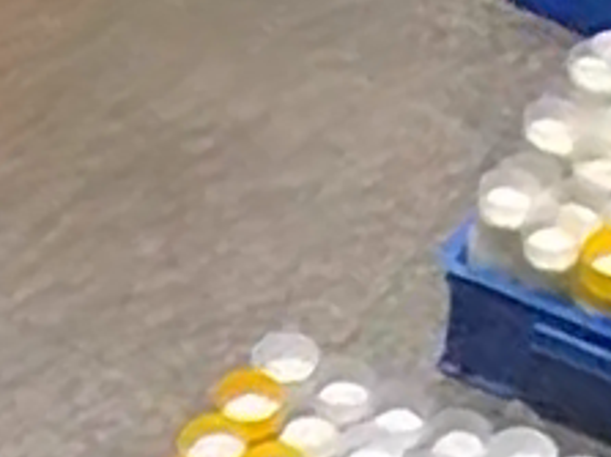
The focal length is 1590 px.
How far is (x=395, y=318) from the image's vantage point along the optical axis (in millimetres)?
1712

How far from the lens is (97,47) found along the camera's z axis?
2.090 metres

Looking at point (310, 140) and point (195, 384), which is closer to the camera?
point (195, 384)

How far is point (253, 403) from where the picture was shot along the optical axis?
143.9 cm

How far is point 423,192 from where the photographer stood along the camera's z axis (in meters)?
1.866

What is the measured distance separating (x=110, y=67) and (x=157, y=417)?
575 mm

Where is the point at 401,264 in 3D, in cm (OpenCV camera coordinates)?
(10.6, 3.9, 174.9)

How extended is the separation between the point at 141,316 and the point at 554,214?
1.566ft

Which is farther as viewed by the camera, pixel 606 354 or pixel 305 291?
pixel 305 291

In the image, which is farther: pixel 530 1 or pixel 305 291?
pixel 530 1

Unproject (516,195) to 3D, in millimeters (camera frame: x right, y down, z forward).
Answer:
(206, -32, 1550)

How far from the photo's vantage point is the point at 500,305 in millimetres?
1616

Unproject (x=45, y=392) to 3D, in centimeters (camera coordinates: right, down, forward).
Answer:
(-26.9, 17.0, 165.5)

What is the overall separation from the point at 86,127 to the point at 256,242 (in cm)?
29.4

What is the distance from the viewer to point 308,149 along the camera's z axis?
1939 mm

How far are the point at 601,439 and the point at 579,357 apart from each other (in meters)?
0.087

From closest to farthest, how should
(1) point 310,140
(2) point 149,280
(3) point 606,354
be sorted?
(3) point 606,354, (2) point 149,280, (1) point 310,140

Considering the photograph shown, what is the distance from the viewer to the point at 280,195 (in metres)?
1.858

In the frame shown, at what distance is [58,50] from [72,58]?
0.025m

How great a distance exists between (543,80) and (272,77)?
1.111 feet

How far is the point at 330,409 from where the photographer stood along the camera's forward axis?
1447mm

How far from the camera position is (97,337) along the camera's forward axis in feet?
5.634

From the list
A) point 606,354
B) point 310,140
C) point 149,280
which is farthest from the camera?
point 310,140
